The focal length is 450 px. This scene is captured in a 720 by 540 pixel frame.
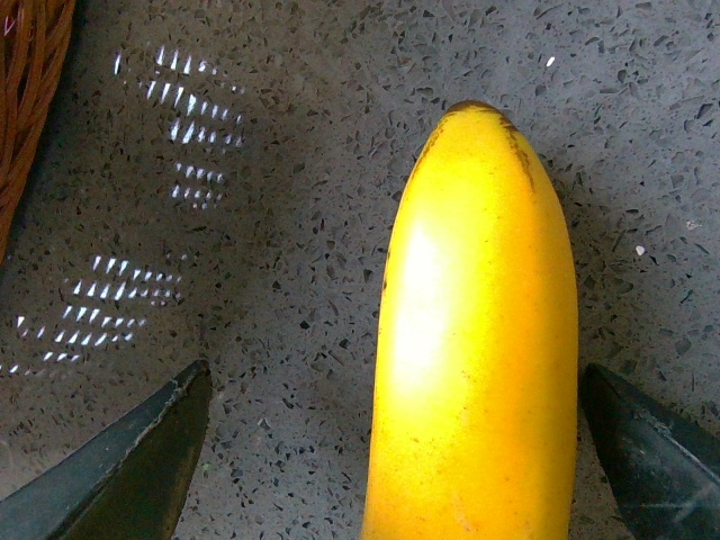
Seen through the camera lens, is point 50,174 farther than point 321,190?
Yes

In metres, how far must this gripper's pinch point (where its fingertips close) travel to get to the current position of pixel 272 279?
0.043

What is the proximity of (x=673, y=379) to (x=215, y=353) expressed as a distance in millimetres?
113

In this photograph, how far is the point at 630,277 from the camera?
98 mm

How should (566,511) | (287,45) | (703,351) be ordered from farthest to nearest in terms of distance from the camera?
(287,45), (703,351), (566,511)

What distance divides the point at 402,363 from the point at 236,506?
0.083m

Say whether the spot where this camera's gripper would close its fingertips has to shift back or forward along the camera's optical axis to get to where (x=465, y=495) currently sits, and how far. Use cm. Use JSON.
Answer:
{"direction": "back", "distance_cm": 2.9}

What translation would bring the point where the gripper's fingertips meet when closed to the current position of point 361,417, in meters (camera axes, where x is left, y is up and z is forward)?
(0.007, -0.015, 0.016)

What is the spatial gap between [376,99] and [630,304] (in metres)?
0.076

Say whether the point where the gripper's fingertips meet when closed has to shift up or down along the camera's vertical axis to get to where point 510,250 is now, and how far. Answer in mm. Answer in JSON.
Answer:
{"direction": "up", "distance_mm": 27}

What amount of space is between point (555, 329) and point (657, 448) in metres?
0.028

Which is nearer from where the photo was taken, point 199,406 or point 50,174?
point 199,406

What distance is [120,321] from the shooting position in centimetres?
13.4

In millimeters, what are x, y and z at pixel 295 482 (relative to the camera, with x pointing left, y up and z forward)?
(18, -57, 122)

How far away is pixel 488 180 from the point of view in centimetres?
7.6

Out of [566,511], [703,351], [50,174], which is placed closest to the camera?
[566,511]

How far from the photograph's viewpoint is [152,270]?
131 millimetres

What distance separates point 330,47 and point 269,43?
0.017m

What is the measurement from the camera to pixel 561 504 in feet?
0.241

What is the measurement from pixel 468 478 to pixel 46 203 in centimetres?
14.4

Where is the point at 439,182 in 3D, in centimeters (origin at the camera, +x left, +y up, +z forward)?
(-1.4, 1.6, 7.9)

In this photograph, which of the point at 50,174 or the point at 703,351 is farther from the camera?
the point at 50,174

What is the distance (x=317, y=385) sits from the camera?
119 mm

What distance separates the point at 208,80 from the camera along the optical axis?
0.403 feet

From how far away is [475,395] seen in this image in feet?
0.235

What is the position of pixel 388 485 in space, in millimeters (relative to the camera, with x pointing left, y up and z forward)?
(-5, -37, 78)

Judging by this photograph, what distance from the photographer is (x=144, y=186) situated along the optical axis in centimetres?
13.0
